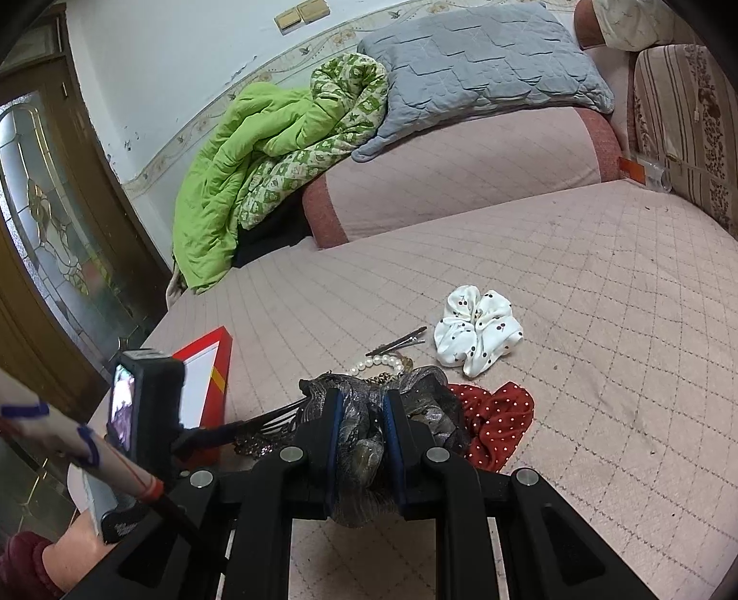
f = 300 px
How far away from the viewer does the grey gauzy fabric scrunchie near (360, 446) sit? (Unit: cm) 9.5cm
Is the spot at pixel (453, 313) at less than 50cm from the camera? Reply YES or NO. YES
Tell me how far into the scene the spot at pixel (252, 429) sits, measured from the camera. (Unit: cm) 22.3cm
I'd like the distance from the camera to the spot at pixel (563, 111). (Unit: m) 0.449m
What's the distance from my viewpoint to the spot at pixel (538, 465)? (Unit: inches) 5.9in
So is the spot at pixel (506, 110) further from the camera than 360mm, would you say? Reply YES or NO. YES
